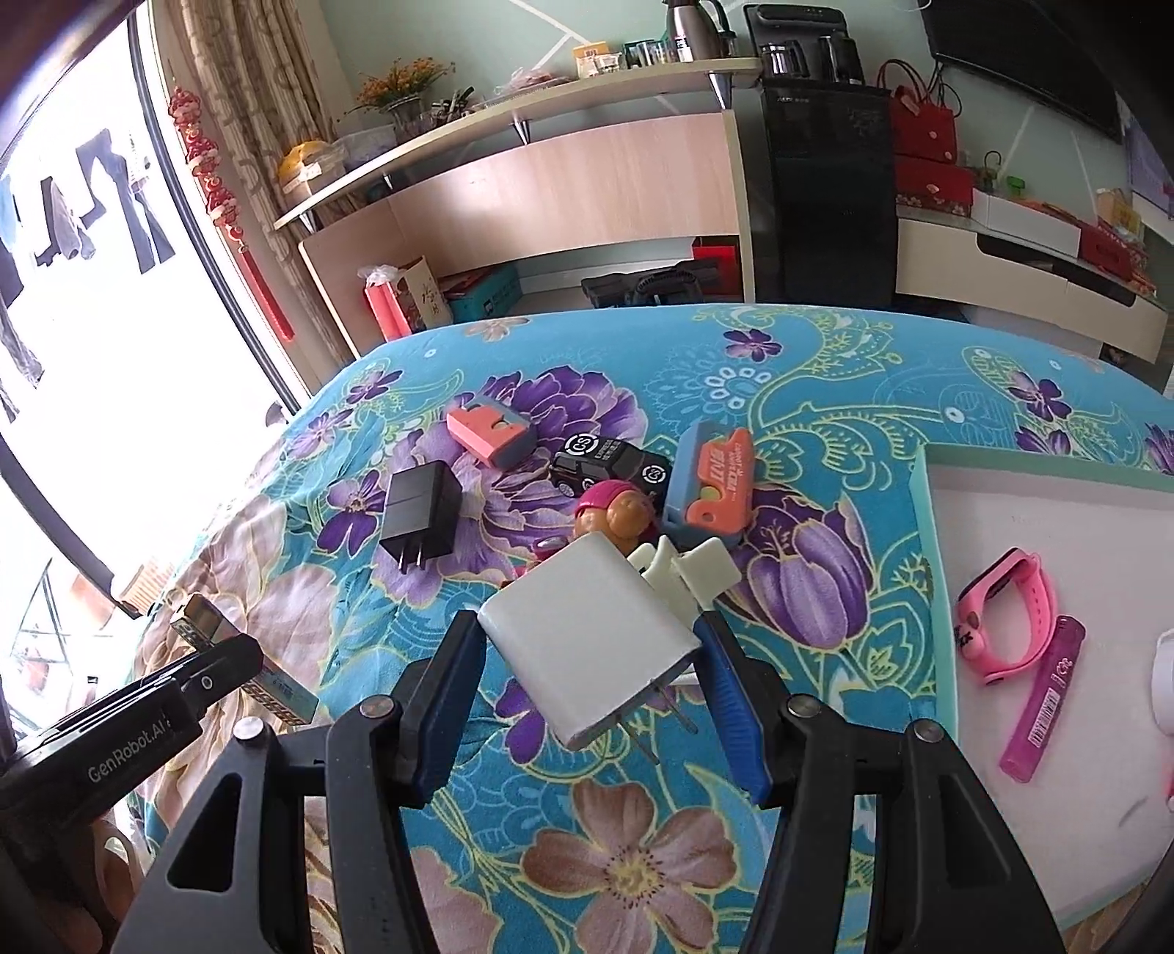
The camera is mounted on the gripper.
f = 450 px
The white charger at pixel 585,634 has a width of 38 mm.
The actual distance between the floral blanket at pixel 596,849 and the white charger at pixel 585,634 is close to 99 mm.
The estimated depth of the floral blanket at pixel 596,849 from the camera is 128 mm.
